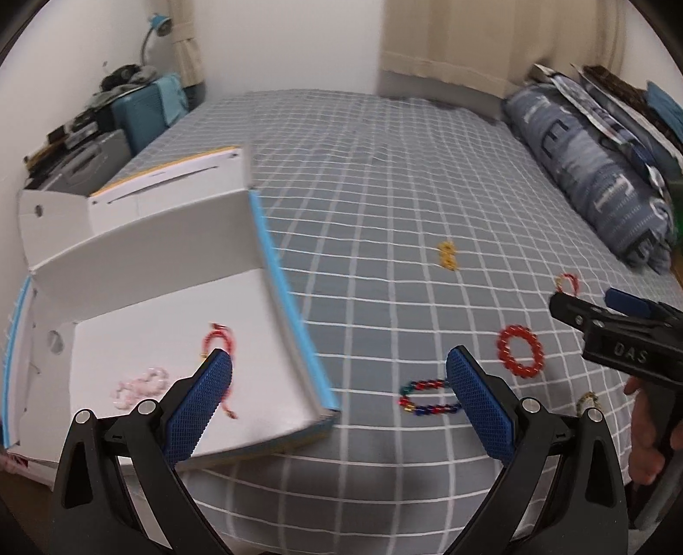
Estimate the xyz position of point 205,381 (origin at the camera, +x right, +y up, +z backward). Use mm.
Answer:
(-50, -38, -84)

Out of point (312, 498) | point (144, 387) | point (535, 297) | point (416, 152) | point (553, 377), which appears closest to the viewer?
point (312, 498)

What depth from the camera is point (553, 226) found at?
47.9 cm

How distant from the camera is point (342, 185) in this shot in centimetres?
51.3

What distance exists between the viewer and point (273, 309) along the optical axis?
302 mm

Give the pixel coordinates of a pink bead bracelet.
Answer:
(140,387)

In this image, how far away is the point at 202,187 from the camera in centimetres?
42.6

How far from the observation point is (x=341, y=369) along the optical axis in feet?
0.853

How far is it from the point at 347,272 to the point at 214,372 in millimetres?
264

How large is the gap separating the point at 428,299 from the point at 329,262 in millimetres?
138

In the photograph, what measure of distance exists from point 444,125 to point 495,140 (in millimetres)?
212

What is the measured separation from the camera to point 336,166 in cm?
58.0

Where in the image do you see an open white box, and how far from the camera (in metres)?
[236, 276], 0.329 metres

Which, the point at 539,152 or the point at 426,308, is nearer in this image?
the point at 426,308

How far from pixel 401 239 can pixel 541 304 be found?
0.803 ft

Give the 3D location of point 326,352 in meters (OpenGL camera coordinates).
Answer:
(-0.016, -0.078, -0.271)

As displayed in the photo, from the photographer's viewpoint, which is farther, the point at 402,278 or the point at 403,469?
the point at 402,278

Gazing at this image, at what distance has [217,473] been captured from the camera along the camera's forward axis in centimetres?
17.6

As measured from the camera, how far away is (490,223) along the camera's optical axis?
1.506 feet

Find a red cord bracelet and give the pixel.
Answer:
[217,341]
